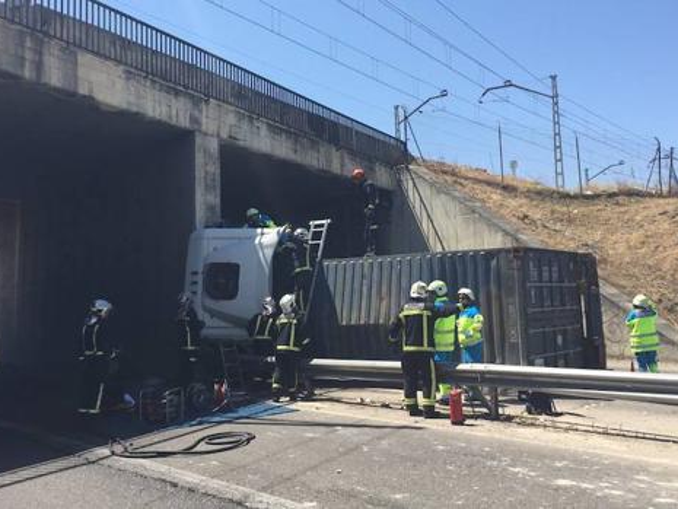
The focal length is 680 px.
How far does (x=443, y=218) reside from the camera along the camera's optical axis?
850 inches

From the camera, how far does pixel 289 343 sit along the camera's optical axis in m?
10.4

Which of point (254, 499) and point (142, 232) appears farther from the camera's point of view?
point (142, 232)

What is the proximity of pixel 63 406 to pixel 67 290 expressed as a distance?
7.34m

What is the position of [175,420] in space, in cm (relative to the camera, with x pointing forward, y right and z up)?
(920, -221, -225)

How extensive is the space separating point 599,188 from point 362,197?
1259cm

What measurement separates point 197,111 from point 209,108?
0.41 meters

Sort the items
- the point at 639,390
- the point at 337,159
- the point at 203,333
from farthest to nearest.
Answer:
the point at 337,159
the point at 203,333
the point at 639,390

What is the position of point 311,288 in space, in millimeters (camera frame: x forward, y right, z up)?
(12782, -520, -627)

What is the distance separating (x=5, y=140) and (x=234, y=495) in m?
11.7

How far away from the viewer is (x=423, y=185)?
22.4 meters

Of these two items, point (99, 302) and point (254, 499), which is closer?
point (254, 499)

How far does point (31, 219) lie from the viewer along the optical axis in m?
19.4

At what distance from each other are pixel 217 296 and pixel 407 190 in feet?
37.5

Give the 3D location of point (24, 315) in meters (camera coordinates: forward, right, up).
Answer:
(19.59, -9.10, -1.77)

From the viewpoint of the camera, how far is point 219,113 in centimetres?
1510

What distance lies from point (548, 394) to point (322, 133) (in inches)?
493

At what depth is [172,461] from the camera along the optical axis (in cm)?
691

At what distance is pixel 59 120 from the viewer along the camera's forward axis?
1324 centimetres

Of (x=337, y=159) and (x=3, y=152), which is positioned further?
(x=337, y=159)

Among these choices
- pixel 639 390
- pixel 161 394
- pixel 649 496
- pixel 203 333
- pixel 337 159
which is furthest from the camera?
pixel 337 159

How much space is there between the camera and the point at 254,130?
16.3m

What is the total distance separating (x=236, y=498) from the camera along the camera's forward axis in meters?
5.56
